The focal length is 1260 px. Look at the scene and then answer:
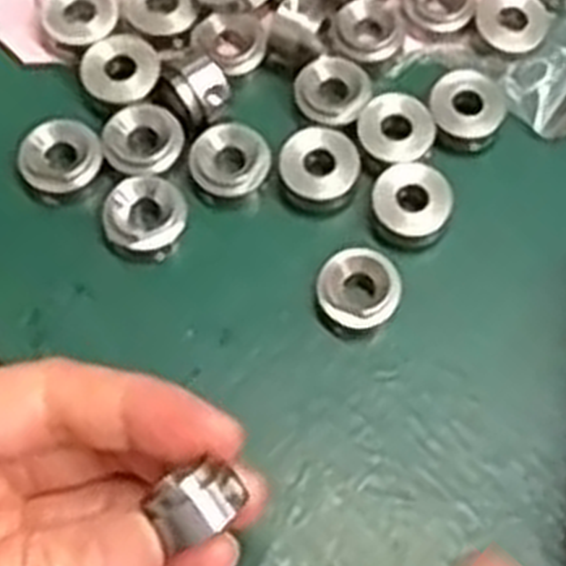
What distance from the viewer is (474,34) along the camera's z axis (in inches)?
13.06

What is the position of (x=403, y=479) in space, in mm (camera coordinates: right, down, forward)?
(28, 45, 295)

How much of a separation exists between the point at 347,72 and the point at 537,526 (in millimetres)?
122

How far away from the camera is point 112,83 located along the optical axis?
323 mm

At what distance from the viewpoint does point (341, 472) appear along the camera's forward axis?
0.967ft

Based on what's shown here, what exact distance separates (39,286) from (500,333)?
0.375 ft

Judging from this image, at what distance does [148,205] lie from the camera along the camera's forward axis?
1.021ft

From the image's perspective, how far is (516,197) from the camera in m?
0.323

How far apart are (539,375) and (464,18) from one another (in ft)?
0.321

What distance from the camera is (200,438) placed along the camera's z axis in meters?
0.253

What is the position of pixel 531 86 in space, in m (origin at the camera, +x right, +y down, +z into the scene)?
(0.065, -0.051, 0.324)

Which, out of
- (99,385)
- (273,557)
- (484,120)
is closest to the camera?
(99,385)

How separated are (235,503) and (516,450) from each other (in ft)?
0.269

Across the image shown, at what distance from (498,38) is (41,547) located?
0.573ft

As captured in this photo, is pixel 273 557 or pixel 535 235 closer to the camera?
pixel 273 557

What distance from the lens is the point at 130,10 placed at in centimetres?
32.9

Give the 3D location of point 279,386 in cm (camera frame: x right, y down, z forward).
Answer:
(0.0, 2.4, 30.2)

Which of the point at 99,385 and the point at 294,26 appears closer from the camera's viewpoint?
the point at 99,385

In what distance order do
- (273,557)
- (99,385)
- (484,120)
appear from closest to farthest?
(99,385) → (273,557) → (484,120)

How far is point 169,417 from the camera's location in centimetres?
25.5

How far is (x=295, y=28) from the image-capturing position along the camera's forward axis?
318 millimetres
